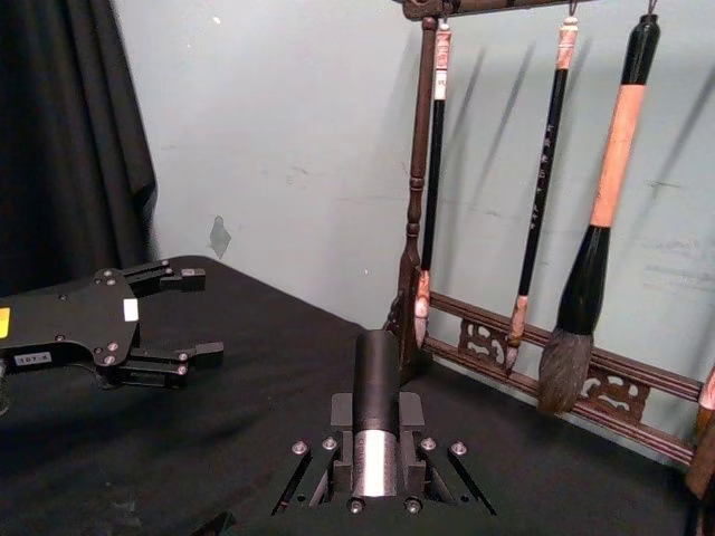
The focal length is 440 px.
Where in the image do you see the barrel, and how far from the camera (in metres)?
(375, 385), 0.158 metres

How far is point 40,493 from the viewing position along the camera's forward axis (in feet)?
1.029

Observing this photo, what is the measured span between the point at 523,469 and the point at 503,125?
28.0cm

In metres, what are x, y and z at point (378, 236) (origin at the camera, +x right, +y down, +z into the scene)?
(0.027, -0.037, 0.505)

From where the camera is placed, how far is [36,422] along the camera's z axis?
0.382 metres

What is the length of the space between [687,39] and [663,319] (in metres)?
0.190

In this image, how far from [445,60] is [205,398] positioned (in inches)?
14.09

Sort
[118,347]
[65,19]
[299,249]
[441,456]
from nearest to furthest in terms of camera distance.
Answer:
[441,456] → [118,347] → [299,249] → [65,19]

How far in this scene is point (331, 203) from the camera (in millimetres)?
545

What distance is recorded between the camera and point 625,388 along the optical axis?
11.90 inches

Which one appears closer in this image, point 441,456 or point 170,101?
point 441,456

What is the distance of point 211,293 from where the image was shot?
64.3cm

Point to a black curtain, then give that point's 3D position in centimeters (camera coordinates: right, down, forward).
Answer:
(68, 134), at (-52.7, -24.7, 80.3)

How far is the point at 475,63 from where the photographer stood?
372mm

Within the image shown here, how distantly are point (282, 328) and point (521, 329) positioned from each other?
30.7 cm

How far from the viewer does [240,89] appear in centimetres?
61.4

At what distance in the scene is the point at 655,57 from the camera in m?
0.288

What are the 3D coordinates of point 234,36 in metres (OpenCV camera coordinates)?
(-0.164, -0.316, 0.594)

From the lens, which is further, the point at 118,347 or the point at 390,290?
the point at 390,290
